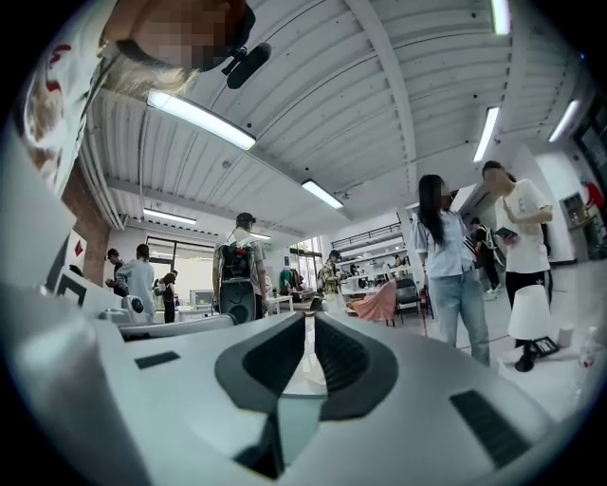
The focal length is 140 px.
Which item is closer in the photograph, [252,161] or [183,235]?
[252,161]

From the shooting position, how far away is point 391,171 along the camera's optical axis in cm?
235.9

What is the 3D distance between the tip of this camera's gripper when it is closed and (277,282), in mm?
5737

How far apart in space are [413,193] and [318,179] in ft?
8.52

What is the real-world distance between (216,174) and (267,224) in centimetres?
223.7

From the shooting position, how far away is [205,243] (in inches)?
174.43

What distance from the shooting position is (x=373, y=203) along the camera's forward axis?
3.80 m

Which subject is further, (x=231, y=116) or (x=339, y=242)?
(x=339, y=242)

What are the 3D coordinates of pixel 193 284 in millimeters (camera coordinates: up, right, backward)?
(-1432, -3820, -3989)

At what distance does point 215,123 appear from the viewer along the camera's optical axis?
3.405ft

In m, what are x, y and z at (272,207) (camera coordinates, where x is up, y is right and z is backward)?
(0.858, -0.866, -3.465)

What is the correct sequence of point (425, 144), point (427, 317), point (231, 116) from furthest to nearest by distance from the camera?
point (427, 317) > point (425, 144) > point (231, 116)

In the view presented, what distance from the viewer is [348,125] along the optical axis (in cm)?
161.3

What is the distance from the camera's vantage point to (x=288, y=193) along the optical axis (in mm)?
3002

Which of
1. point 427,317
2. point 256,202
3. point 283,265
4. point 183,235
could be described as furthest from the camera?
point 283,265

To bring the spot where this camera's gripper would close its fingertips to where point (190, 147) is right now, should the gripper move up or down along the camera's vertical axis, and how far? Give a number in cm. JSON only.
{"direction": "up", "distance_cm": 142.6}

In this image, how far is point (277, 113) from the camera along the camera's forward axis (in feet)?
4.52

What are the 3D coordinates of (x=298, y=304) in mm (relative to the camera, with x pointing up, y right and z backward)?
(-2395, -351, -5232)

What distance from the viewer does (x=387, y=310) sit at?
76.30 inches

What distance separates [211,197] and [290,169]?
185.9cm

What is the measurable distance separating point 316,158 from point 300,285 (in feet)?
15.74

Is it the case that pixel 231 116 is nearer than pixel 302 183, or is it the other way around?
pixel 231 116

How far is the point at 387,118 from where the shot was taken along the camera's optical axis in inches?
57.02

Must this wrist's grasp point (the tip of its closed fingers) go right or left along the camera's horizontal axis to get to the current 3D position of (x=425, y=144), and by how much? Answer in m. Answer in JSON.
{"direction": "right", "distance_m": 2.061}

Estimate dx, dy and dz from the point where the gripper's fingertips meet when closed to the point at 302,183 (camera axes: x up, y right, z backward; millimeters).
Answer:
(1005, -81, -2142)

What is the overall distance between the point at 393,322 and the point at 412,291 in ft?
2.79

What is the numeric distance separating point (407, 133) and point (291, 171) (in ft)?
6.35
